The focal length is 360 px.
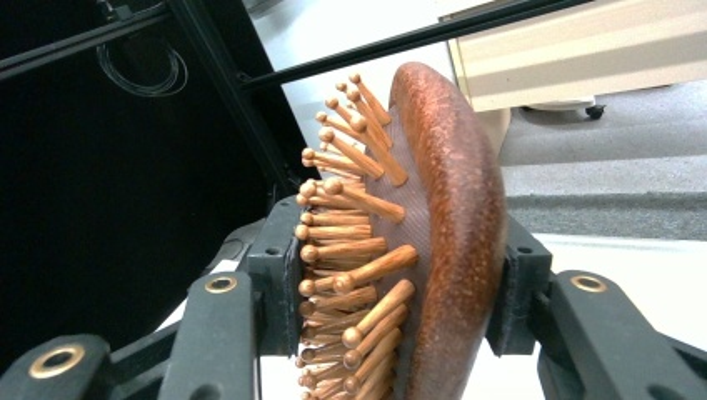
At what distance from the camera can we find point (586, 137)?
1.46 metres

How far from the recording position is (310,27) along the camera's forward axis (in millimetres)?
1317

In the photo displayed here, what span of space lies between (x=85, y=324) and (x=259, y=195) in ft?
2.50

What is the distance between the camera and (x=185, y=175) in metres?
1.35

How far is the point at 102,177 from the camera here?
1133mm

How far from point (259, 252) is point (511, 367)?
0.827ft

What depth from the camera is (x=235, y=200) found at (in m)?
1.53

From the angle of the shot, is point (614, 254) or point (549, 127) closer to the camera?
point (614, 254)

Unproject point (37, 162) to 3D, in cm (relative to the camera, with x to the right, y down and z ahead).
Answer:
(-87.6, -10.3, 99.9)

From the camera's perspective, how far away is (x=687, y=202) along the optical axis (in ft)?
3.44

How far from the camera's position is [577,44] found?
103.6cm

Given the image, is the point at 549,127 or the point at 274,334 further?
the point at 549,127

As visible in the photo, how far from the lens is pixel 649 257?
0.31 meters

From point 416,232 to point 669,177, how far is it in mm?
1457

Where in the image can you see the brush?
[434, 242]

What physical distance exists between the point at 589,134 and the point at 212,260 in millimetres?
1623

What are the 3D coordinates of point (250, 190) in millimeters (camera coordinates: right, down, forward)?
(-443, -37, 1578)

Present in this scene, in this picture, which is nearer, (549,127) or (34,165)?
(34,165)
